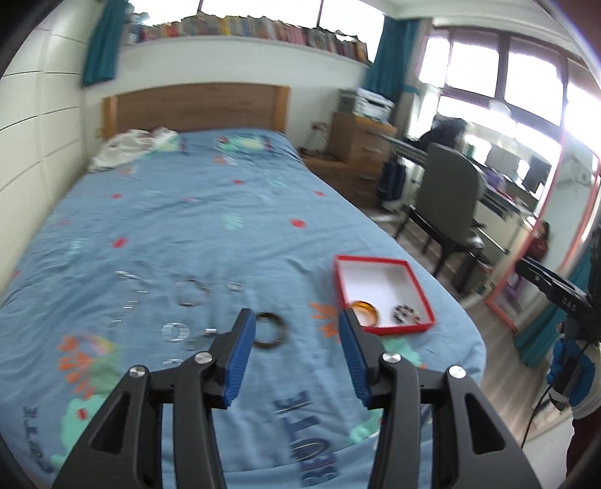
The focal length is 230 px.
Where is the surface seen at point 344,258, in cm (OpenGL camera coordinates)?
(11.4, -1.3, -55.5)

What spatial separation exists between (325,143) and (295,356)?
208.0 centimetres

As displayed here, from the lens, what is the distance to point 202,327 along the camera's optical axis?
0.381 meters

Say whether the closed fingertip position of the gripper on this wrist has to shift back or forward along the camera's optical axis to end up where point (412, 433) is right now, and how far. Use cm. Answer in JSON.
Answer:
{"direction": "back", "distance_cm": 8.8}

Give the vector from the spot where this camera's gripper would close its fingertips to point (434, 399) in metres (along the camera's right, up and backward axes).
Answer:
(0.051, -0.019, 0.069)

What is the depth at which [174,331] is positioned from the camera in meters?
0.362

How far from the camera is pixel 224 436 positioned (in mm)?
240

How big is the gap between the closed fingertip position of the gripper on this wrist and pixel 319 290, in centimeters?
37.4

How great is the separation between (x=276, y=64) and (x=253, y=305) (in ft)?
6.264

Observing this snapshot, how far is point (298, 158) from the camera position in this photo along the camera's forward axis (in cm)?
147.6

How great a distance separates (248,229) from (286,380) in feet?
1.434

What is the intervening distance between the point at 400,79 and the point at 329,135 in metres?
0.956

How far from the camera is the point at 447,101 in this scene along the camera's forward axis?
5.050 feet

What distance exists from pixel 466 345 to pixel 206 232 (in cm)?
73.5

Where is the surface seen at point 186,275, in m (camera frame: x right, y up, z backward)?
(-0.243, -0.048, -0.465)

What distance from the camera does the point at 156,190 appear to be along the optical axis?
785 millimetres

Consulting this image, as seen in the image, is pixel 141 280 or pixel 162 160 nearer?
pixel 141 280

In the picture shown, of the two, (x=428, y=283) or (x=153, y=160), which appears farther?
(x=153, y=160)

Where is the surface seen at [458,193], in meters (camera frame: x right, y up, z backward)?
(0.786, 0.295, -0.905)

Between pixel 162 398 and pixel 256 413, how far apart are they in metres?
0.287

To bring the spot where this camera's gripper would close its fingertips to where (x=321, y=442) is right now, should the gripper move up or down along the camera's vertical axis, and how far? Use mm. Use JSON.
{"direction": "down", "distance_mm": 249}

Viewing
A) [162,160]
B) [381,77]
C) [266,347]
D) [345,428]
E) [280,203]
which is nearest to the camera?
[345,428]

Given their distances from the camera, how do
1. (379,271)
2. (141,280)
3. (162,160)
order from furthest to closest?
(162,160) > (379,271) > (141,280)

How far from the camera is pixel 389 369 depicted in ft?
0.230

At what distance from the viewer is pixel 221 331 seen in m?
0.382

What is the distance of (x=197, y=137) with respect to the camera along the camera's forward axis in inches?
50.80

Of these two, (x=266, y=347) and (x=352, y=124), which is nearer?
(x=266, y=347)
